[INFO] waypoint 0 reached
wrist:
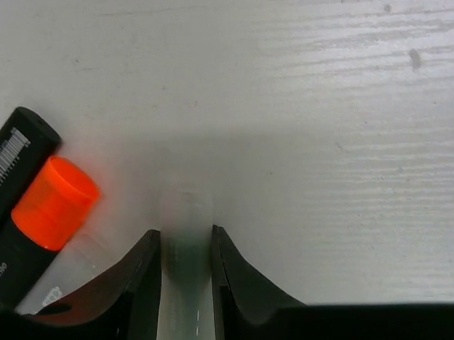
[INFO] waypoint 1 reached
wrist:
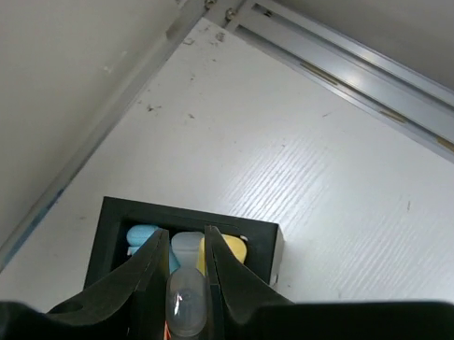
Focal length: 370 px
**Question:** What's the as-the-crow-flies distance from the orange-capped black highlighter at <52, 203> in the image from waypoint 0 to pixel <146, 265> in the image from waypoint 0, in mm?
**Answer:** Around 65 millimetres.

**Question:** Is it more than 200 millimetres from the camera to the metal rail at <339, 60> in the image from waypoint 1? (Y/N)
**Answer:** Y.

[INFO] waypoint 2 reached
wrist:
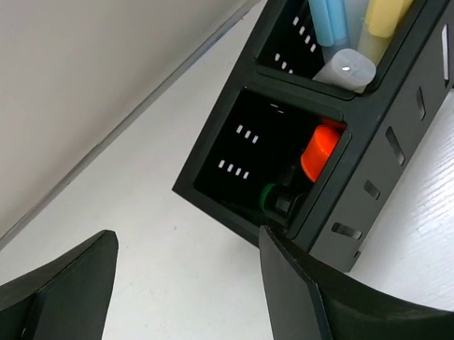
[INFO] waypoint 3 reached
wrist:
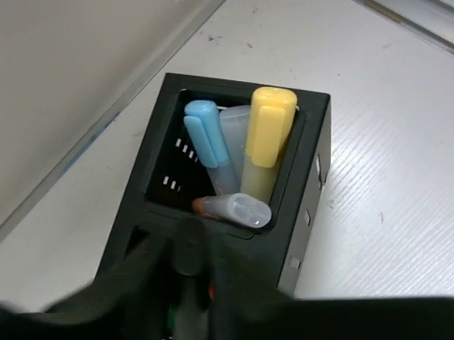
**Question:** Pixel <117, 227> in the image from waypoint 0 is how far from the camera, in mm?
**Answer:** Around 157 millimetres.

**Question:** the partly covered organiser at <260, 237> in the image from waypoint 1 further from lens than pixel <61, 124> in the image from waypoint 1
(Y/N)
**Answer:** N.

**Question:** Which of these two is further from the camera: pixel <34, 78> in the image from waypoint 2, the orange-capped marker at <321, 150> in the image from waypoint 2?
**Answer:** Pixel <34, 78> in the image from waypoint 2.

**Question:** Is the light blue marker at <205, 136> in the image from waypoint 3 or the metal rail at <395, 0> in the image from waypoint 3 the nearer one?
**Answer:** The light blue marker.

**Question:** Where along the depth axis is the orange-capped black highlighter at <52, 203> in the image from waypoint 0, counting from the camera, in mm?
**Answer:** Around 143 millimetres.

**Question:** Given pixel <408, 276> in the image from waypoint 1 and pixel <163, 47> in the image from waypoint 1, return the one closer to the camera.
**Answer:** Pixel <408, 276> in the image from waypoint 1.

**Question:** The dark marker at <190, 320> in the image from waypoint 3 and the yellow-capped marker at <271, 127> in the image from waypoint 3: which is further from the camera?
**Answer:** The yellow-capped marker.

